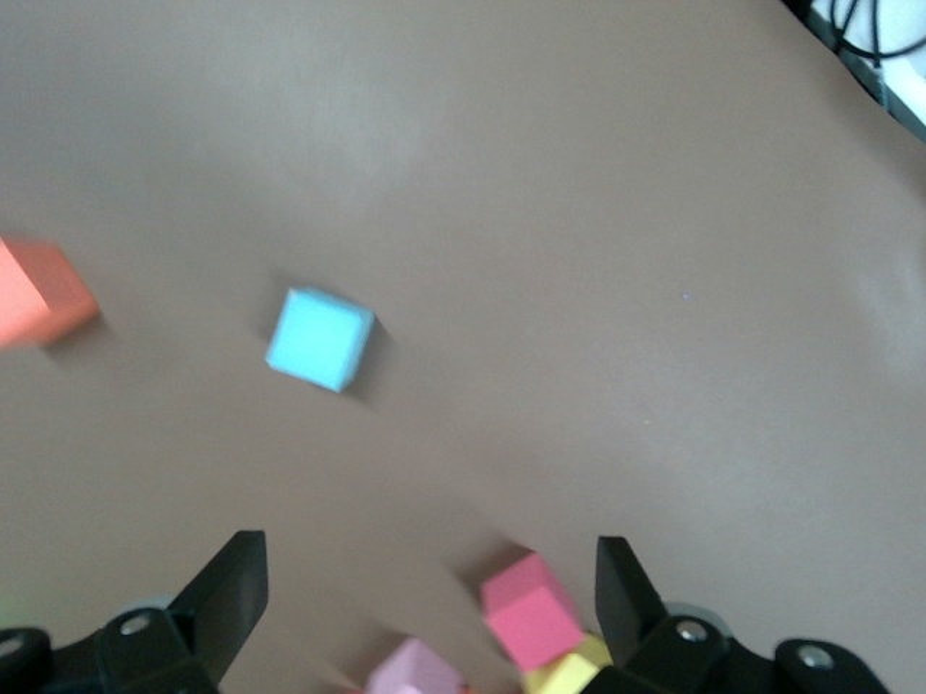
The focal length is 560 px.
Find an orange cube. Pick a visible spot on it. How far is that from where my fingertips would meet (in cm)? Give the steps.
Where the fingertips would meet: pixel (432, 565), depth ≈ 16.4 cm
Orange cube: pixel (36, 289), depth ≈ 43.3 cm
Ahead = object depth - fingertip depth = 43.3 - 16.4 = 26.9 cm
Right of the fingertips ≈ -32.5 cm
Down from the fingertips ≈ -11.2 cm
Distance = √(ahead² + right² + down²) = √(26.9² + (-32.5)² + (-11.2)²) = 43.6 cm
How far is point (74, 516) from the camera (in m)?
0.514
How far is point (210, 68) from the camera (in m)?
0.465
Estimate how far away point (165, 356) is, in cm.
49.5
